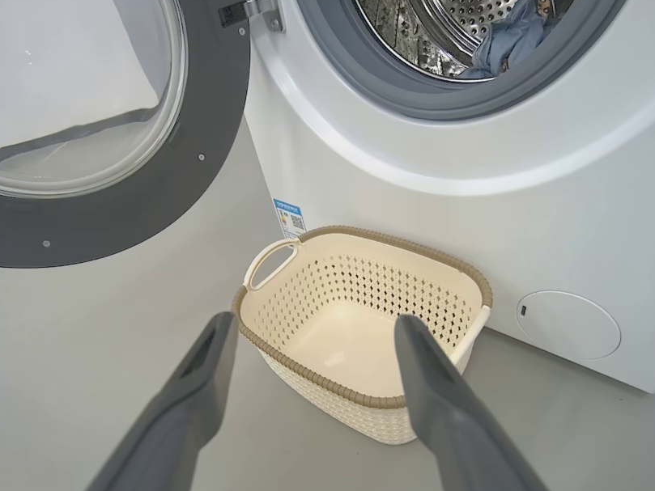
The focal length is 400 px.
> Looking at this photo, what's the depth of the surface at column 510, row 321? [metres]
0.488 metres
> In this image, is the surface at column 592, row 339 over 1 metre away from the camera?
no
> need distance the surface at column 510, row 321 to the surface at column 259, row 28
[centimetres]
45.7 centimetres
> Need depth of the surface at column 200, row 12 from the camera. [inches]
15.8 inches
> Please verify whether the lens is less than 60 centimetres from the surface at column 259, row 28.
yes
